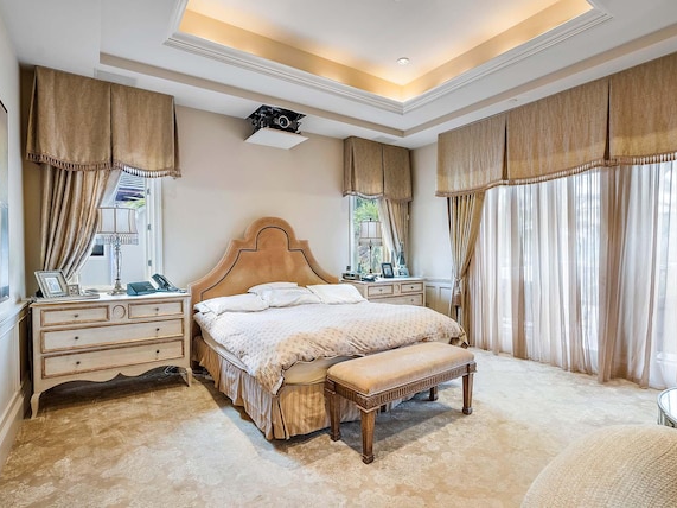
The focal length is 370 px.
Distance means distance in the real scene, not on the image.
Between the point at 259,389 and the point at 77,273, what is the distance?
6.98ft

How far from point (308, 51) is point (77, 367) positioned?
3.39 m

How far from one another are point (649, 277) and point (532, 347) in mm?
1325

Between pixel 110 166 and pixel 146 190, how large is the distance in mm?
459

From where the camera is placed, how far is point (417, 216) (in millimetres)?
5502

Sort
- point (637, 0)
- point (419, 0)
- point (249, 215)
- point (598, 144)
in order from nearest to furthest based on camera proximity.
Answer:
1. point (637, 0)
2. point (419, 0)
3. point (598, 144)
4. point (249, 215)

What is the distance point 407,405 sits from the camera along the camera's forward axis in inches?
117

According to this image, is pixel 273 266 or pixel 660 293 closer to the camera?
pixel 660 293

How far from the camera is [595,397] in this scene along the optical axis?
10.2 feet

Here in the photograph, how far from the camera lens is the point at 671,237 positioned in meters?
3.20

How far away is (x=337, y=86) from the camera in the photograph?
3.62m

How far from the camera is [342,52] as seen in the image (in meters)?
3.60

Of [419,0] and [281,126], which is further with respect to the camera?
[281,126]

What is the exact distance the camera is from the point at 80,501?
6.07 ft

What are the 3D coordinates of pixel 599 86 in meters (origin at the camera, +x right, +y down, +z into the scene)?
(2.36, -1.52, 3.37)

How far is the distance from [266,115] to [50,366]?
9.47ft

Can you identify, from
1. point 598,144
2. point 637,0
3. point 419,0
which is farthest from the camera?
point 598,144

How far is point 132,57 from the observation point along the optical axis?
305 centimetres

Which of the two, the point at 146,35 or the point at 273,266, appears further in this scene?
the point at 273,266

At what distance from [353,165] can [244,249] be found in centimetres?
187

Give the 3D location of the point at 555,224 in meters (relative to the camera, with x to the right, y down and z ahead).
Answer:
(2.29, -0.31, 3.93)

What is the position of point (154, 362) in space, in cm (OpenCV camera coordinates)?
(-160, 94, 322)

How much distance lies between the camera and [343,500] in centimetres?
185
